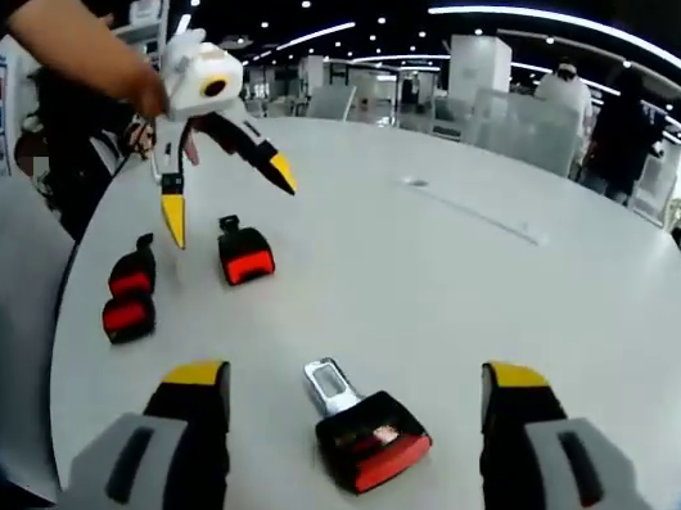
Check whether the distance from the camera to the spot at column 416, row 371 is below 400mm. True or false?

true

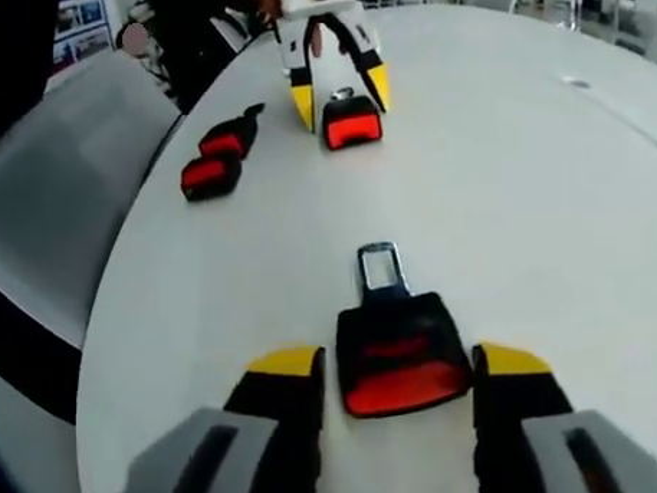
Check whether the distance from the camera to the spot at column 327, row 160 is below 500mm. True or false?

true

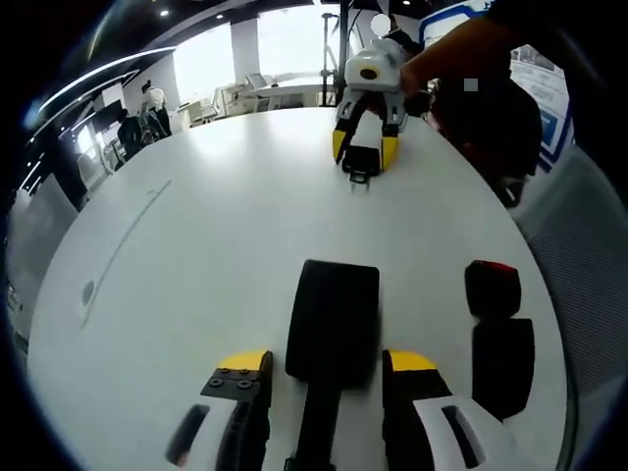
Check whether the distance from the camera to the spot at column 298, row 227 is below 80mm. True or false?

false

